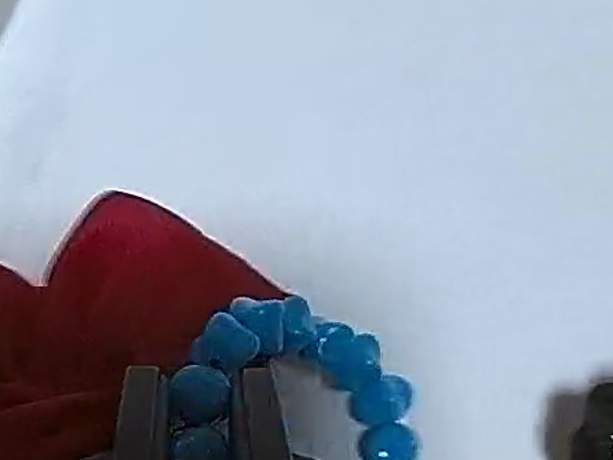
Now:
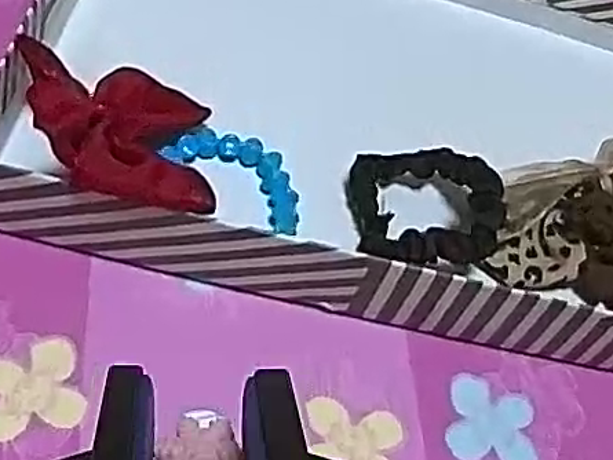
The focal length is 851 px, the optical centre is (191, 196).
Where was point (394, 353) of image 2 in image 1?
out of view
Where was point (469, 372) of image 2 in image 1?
out of view
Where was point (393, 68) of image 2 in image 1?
out of view
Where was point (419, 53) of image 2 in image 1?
out of view
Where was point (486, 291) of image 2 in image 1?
out of view
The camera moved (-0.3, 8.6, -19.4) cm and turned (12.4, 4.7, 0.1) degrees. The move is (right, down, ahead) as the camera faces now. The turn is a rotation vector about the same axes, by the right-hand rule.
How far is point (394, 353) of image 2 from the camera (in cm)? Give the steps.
In image 1: out of view, so can't triangulate
Depth by eye ~ 29.6 cm
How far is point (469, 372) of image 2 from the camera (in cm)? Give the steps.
In image 1: out of view, so can't triangulate
Depth by eye ~ 29.4 cm
